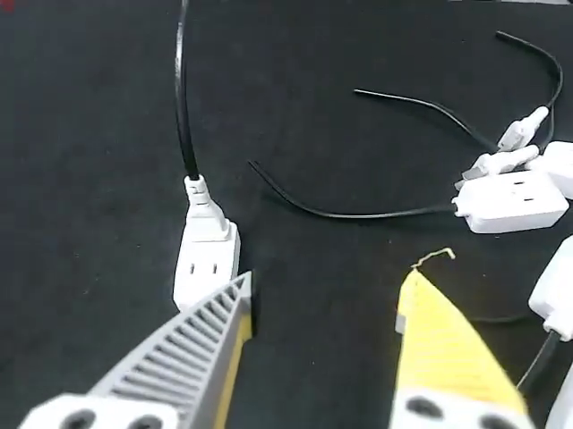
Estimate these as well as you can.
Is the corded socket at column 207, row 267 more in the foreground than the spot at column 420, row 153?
yep
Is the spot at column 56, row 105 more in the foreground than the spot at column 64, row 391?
nope
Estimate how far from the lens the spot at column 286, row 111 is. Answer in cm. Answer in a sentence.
The spot at column 286, row 111 is at a depth of 29.9 cm.
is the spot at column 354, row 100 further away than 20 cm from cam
yep
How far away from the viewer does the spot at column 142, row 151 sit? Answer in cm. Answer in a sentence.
The estimated depth of the spot at column 142, row 151 from the camera is 28.4 cm.
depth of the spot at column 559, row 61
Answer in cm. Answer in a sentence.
The photo places the spot at column 559, row 61 at a depth of 31.4 cm.
